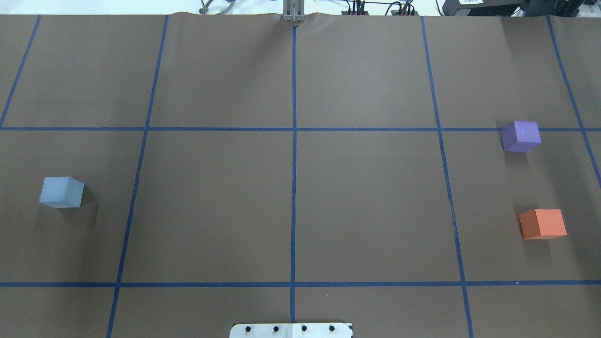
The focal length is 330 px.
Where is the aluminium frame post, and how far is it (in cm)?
(293, 11), 98.6 cm
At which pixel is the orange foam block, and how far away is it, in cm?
(535, 224), 76.4 cm
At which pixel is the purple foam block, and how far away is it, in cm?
(516, 136), 83.9 cm
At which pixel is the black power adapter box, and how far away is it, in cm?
(451, 8), 114.1 cm
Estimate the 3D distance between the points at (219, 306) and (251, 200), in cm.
25.4
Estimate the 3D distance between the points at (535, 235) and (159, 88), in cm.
104.2
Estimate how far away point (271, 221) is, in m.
0.813
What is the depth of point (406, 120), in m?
0.918
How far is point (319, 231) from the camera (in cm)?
80.6
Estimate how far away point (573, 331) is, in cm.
73.4
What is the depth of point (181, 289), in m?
0.752
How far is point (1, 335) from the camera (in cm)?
70.8
